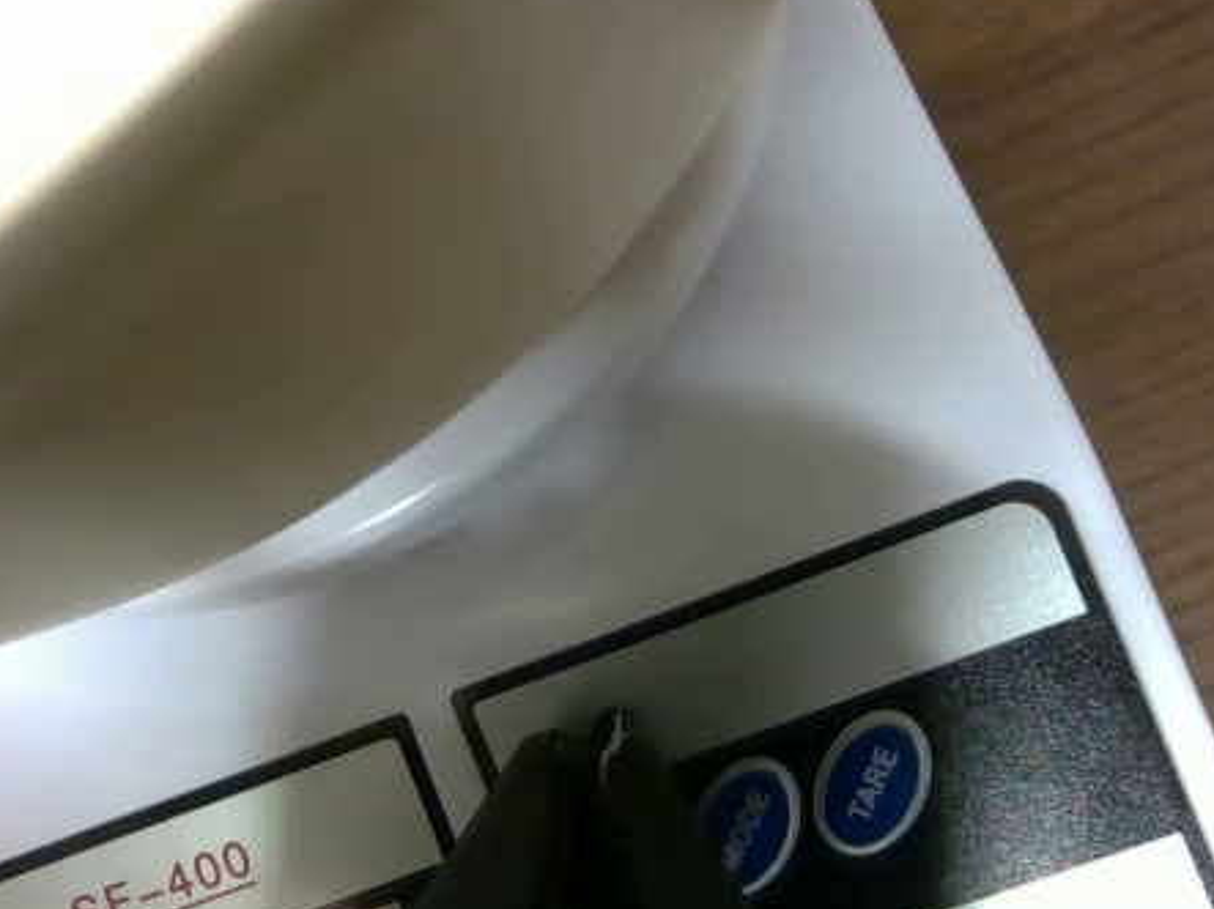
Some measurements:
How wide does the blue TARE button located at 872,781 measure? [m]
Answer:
0.011m
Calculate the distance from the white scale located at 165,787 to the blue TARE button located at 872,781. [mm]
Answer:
77mm
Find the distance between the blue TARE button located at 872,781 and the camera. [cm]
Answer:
9.1cm
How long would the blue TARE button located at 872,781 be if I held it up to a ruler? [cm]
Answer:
1.5cm
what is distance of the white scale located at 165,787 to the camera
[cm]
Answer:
10.0cm
